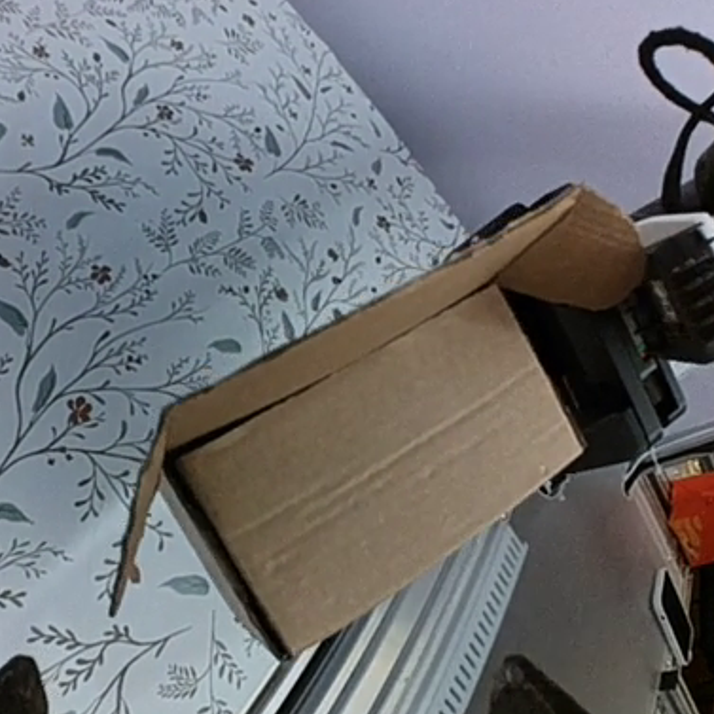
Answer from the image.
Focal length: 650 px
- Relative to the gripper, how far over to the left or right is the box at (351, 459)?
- 2.1 cm to the right
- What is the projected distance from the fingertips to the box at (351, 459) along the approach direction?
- 7.4 cm
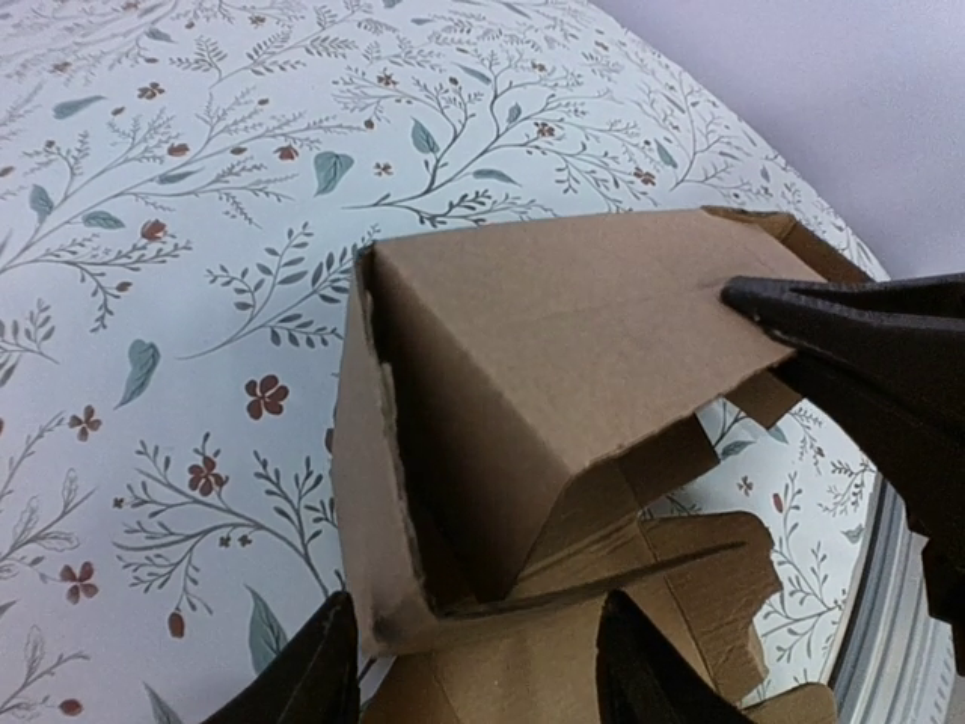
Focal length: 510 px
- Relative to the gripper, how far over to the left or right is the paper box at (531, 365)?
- 0.7 cm to the right
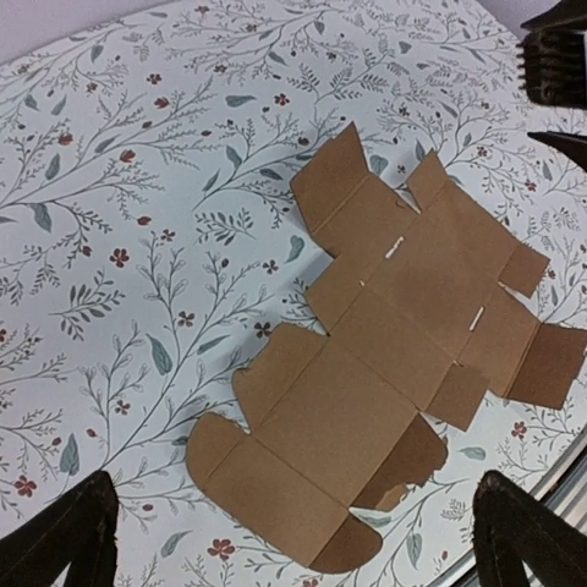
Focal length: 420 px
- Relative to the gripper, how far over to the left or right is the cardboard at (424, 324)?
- 11.5 cm to the right
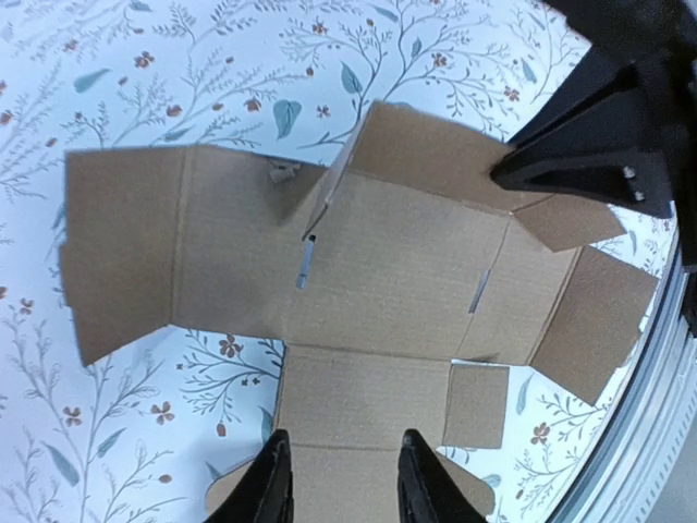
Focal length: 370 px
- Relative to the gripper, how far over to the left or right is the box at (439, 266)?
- 5.1 cm to the right
